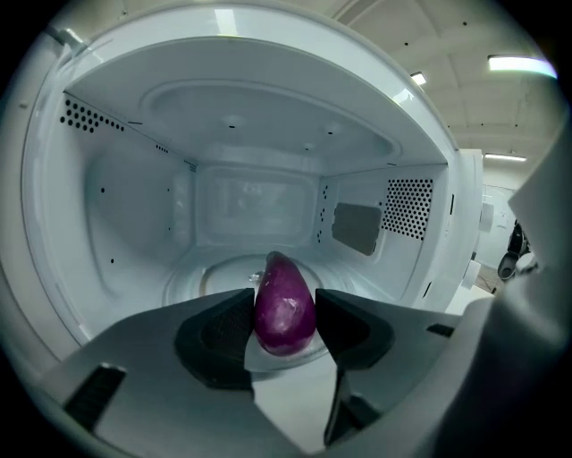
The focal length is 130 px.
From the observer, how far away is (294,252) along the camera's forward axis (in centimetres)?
29.9

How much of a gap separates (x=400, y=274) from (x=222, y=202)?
1.064 feet

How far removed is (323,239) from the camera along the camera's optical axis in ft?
1.00

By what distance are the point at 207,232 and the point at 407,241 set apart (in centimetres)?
34.1

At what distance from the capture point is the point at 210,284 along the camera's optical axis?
0.519ft

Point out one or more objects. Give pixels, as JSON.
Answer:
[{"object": "round glass turntable", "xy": [210, 276]}]

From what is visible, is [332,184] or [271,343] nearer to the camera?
[271,343]

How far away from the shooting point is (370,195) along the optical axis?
0.584 feet

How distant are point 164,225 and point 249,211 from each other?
6.63 inches

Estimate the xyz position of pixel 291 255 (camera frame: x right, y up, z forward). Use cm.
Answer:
(1.0, -6.0, 28.2)

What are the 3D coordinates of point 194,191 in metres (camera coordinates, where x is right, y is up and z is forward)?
(-0.187, 0.071, 0.237)

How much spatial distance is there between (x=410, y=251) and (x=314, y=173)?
0.24m

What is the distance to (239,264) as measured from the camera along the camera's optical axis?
22.0 cm

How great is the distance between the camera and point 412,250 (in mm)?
116

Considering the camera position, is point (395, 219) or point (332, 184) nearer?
point (395, 219)

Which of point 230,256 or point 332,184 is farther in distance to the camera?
point 332,184

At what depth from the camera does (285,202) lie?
0.31m

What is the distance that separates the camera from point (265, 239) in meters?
0.32
